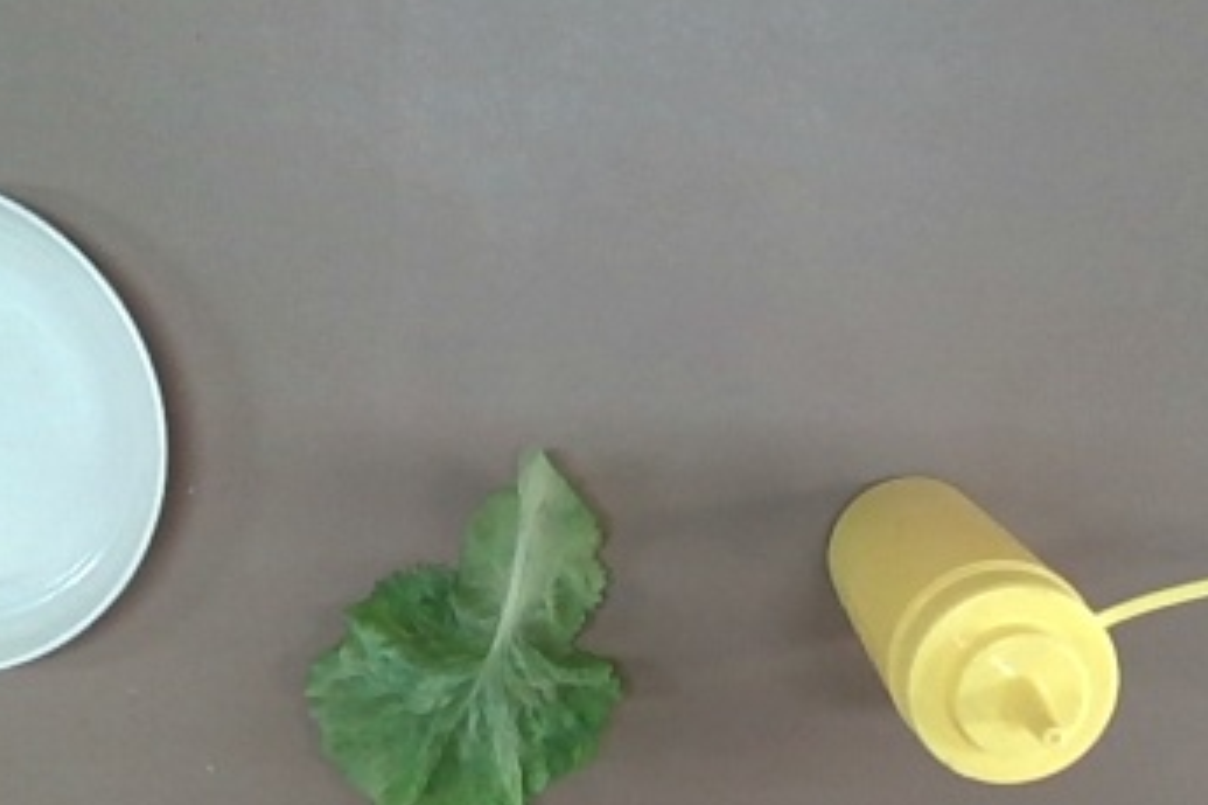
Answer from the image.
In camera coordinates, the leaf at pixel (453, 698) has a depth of 55.2 centimeters.
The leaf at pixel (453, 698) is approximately 13.9 centimeters in width.
